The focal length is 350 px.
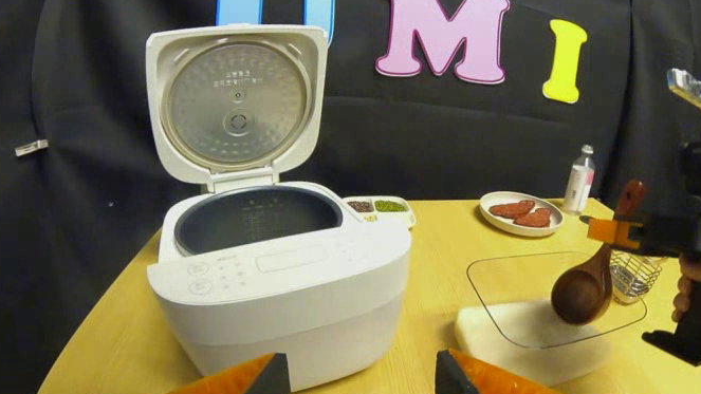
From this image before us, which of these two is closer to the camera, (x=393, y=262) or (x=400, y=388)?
(x=393, y=262)

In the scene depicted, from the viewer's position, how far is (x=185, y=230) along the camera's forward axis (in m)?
0.376

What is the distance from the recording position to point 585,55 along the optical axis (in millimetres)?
784

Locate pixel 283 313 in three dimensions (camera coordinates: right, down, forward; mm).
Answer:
(-51, 99, 238)

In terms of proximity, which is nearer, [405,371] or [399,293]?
[399,293]

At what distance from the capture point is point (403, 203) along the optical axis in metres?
0.793

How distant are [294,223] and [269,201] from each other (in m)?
0.053

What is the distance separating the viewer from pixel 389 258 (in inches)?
10.56

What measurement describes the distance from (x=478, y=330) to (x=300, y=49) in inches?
18.83

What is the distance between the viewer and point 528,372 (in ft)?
0.977

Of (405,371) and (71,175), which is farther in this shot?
(71,175)

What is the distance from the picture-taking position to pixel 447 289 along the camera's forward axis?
0.500 meters

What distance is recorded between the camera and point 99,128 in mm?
692

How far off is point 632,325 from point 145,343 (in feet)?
2.366

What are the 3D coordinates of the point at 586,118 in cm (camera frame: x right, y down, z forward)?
(75.2, -29.2, 86.6)

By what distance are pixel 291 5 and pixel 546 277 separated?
33.58 inches

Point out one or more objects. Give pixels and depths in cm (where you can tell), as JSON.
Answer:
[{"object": "glass container", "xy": [535, 332]}, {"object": "wooden spoon", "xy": [582, 293]}, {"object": "white rice cooker", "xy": [277, 283], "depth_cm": 23.6}]

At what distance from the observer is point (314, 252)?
0.267m
